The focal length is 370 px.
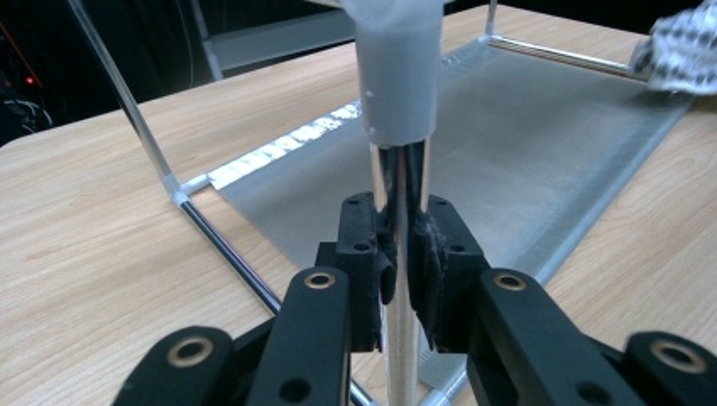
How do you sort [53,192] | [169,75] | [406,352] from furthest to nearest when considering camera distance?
[169,75], [53,192], [406,352]

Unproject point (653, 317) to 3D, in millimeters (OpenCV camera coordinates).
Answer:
(166, 64, 203)

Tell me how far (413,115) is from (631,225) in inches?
10.21

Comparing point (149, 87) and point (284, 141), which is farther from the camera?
point (149, 87)

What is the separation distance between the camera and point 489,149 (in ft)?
1.106

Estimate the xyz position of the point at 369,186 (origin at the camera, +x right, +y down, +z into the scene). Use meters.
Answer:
(0.010, -0.013, 0.308)

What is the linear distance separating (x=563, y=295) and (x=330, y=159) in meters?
0.216

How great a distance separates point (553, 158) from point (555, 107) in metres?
0.100

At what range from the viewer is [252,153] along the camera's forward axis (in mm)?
361

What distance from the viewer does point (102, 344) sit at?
215 mm

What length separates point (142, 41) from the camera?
4.436ft

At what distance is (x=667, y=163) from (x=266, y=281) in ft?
1.104

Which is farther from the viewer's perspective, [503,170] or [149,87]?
[149,87]

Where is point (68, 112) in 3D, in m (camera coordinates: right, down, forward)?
(-1.244, -0.388, 1.561)

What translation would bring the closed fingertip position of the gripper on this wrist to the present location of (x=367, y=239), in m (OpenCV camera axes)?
(-0.008, 0.002, -0.029)

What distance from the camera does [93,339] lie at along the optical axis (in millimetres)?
218

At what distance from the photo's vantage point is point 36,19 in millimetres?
1409

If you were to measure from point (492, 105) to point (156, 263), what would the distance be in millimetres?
356

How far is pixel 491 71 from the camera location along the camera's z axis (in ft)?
1.529

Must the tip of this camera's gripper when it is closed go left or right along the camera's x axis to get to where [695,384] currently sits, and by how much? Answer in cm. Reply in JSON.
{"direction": "right", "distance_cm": 3.7}

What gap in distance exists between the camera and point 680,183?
0.284 m

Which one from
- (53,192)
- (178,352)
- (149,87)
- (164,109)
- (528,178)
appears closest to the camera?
(178,352)

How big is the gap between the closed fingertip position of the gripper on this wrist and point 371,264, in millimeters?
36

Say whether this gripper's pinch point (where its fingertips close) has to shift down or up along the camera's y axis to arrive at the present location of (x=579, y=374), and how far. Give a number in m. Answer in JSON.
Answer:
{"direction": "down", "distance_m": 0.017}

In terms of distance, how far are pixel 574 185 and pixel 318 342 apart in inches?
11.69

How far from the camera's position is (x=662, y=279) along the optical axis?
0.221 metres

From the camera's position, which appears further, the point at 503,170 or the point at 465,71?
the point at 465,71
